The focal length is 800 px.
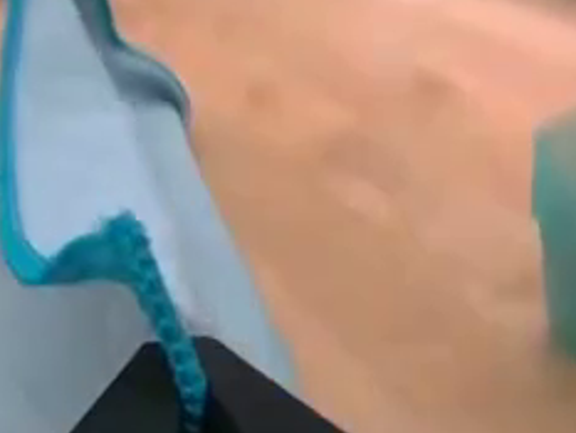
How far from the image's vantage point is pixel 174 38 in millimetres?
502

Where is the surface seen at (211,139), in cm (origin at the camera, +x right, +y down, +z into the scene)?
(-3.9, -3.8, 40.0)

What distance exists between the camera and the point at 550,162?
0.253 metres

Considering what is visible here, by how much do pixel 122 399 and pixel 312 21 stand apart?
1.448ft

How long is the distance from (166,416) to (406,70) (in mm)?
375

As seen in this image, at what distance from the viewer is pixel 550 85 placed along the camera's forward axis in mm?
409

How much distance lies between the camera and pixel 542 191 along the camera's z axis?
25.5 centimetres

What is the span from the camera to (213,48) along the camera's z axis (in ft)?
1.594

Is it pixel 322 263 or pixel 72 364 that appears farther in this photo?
pixel 322 263

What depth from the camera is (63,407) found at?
264 millimetres

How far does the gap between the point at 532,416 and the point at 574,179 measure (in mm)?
70

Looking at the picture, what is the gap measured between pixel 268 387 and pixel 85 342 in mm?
214

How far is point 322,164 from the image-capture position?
1.223 feet

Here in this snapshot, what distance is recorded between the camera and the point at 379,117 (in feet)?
1.319

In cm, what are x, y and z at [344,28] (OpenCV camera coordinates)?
(2.9, -10.9, 48.6)

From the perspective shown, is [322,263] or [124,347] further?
[322,263]

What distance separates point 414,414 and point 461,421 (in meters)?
0.013

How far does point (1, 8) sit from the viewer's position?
0.592 metres

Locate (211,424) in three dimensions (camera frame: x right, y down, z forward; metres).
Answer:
(-0.008, 0.022, 0.087)
